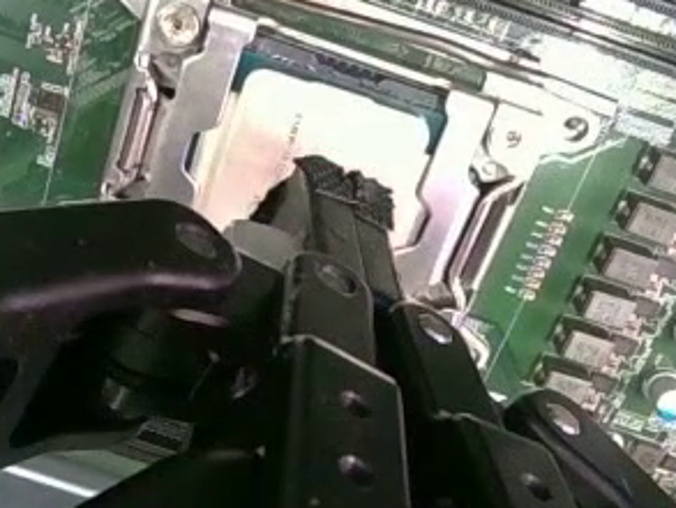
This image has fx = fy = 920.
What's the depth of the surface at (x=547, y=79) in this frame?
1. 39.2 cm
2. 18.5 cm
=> 2. 18.5 cm
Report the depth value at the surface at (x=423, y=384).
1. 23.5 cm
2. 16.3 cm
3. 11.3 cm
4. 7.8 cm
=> 3. 11.3 cm
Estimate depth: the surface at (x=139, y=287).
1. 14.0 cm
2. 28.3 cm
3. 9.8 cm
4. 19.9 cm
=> 3. 9.8 cm
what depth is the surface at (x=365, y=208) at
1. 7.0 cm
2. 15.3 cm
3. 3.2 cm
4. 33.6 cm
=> 2. 15.3 cm
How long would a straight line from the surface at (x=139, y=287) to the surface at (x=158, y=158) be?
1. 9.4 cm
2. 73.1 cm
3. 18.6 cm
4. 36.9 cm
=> 1. 9.4 cm
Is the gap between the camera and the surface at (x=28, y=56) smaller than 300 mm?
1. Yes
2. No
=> 1. Yes
